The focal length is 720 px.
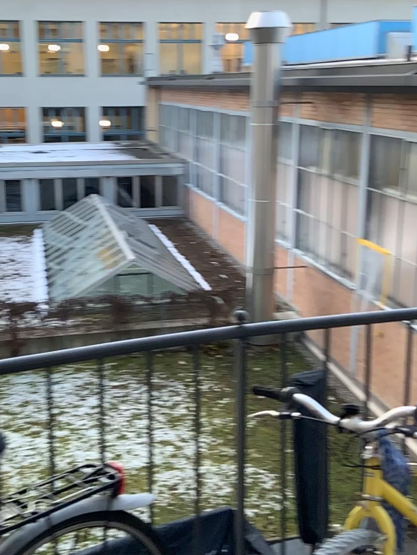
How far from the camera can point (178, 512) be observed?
1.91 metres

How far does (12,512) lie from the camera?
1610 millimetres

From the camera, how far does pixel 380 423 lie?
172 cm

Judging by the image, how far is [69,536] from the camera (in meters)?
1.70

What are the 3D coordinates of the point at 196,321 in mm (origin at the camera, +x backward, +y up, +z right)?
(-1831, -112, -32)

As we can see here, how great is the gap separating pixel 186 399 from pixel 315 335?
393 millimetres

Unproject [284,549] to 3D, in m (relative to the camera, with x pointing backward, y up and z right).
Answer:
(-2.03, -0.75, 0.21)

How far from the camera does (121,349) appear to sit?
5.71 ft

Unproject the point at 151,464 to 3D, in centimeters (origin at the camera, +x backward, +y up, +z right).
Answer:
(-184, -47, -14)

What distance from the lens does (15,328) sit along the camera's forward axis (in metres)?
1.66

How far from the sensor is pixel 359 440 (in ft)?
6.02

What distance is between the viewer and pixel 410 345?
206cm

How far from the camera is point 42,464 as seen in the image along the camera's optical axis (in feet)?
5.54
